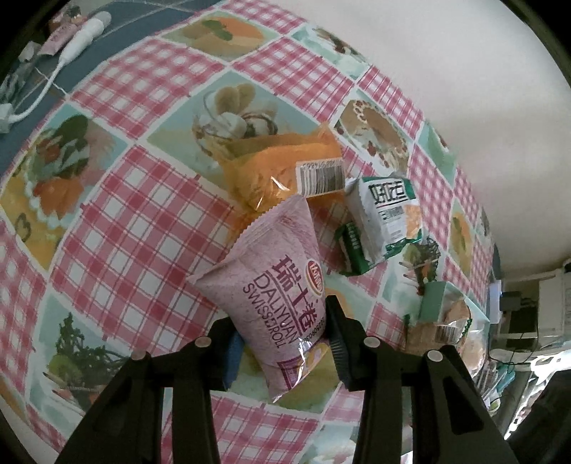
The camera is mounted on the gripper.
Pixel (321, 155) is at a depth of 135 mm.
Pixel (120, 295) is at a depth of 109 mm.
Pixel (169, 114) is at a depth of 137 mm.
Pixel (125, 118) is at a depth of 121 mm.
Pixel (283, 129) is at a depth of 177 mm.
Pixel (279, 174) is at a depth of 123 mm.
The range from the camera to pixel (330, 224) is 181 mm.
